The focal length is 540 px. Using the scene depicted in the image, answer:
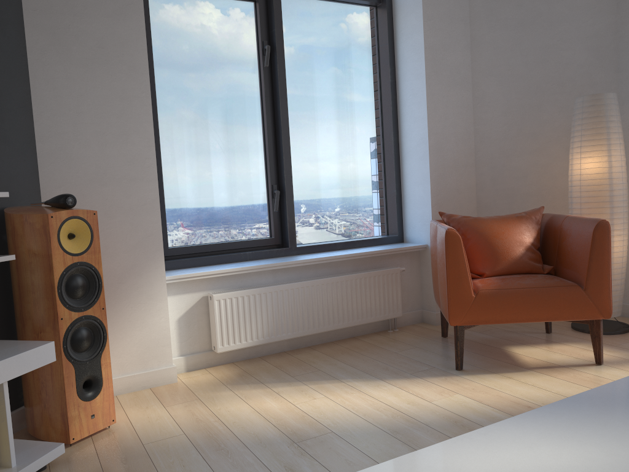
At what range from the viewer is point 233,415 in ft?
8.45

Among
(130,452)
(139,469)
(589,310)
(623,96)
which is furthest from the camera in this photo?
(623,96)

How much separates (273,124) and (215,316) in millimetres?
1424

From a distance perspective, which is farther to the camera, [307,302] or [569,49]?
[569,49]

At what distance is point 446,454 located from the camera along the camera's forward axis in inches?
45.9

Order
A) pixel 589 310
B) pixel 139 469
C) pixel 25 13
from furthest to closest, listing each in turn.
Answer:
pixel 589 310 → pixel 25 13 → pixel 139 469

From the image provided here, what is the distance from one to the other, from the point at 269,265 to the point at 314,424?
4.09ft

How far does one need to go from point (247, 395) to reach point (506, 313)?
4.75 feet

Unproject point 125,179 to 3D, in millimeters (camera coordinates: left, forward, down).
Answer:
(1024, 2943, -304)

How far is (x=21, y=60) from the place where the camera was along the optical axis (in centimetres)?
267

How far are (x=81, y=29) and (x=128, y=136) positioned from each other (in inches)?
22.8

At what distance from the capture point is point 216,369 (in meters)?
3.30

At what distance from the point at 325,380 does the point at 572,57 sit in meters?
2.90

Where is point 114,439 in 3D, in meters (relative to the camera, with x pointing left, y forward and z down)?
(0.88, 2.39, 0.89)

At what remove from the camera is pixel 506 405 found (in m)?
2.50

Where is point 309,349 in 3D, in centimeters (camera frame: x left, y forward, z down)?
(3, 361, 75)

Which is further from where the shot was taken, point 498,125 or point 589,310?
point 498,125

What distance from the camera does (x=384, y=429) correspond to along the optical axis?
2.33m

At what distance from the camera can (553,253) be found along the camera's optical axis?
334 centimetres

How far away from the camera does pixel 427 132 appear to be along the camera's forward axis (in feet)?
12.9

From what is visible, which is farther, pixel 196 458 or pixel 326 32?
pixel 326 32

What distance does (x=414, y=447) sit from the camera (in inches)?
84.8

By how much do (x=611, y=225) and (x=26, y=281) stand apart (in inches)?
131
